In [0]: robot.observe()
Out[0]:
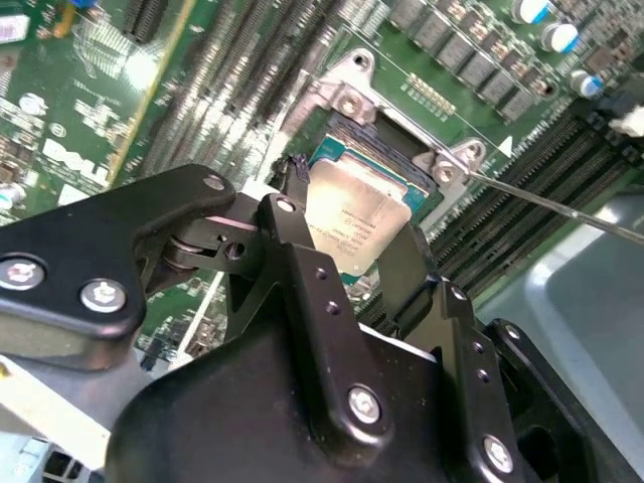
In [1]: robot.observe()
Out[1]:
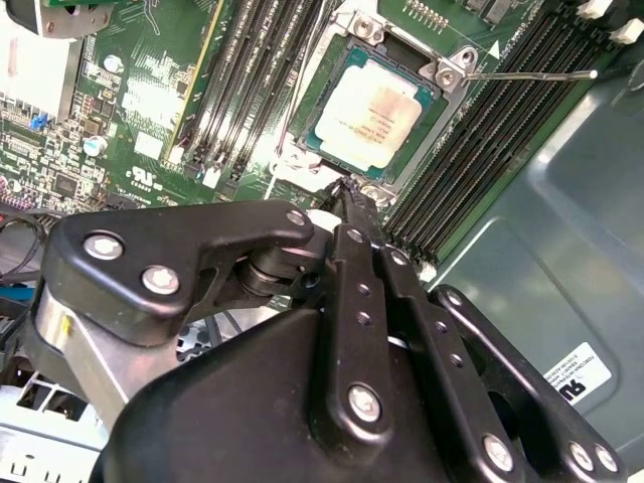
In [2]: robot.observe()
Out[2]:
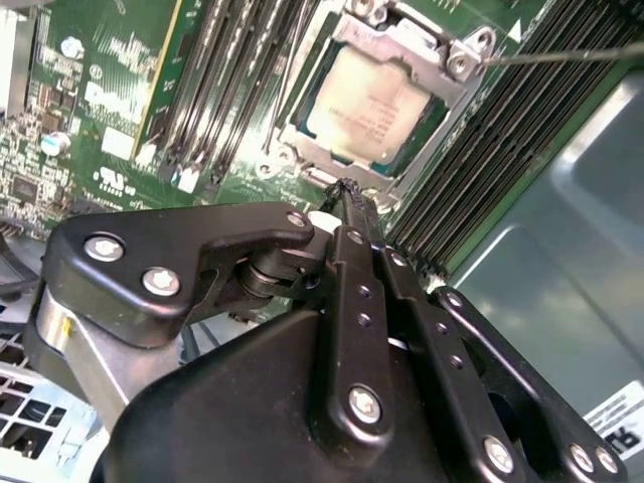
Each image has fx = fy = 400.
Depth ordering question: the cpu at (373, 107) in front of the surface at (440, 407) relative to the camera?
nope
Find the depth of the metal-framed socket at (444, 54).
16.3 cm
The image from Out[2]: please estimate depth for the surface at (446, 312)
10.9 cm
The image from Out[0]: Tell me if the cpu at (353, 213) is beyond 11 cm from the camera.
yep
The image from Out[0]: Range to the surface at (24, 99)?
14.9 cm
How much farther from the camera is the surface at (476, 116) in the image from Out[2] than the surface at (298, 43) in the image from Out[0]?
4.2 cm
